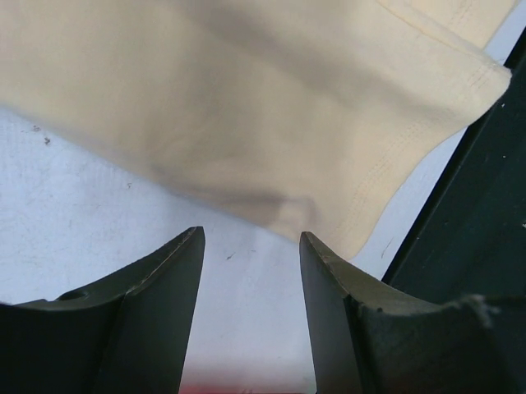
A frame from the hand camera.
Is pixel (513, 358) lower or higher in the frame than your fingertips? lower
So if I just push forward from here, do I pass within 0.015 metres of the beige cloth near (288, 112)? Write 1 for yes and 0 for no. 0
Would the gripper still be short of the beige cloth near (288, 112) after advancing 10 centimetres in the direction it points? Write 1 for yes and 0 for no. 0
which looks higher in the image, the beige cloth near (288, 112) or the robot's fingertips the beige cloth near (288, 112)
